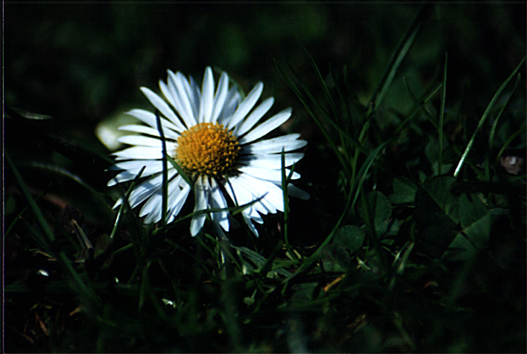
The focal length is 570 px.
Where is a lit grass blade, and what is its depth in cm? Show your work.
Position in the image: (442, 111)
Endpoints: (438, 174), (446, 52)
Span in the image = √((446 − 438)² + (174 − 52)²) = 122 px
Actual span ≈ 1.5 cm
Depth = focal length × actual span ÷ span in the image = 570 × 1.5 ÷ 122 = 7.0 cm
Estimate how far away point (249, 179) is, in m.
0.070
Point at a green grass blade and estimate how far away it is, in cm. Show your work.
Position in the image: (344, 211)
Endpoints: (284, 283), (388, 140)
Span in the image = √((388 − 284)² + (283 − 140)²) = 177 px
Actual span ≈ 2.0 cm
Depth = focal length × actual span ÷ span in the image = 570 × 2.0 ÷ 177 = 6.4 cm
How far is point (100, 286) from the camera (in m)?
0.059
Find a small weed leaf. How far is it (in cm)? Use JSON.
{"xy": [436, 214], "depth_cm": 6.3}
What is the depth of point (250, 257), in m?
0.064
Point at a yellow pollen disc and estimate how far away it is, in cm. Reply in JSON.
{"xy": [207, 149], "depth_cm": 7.1}
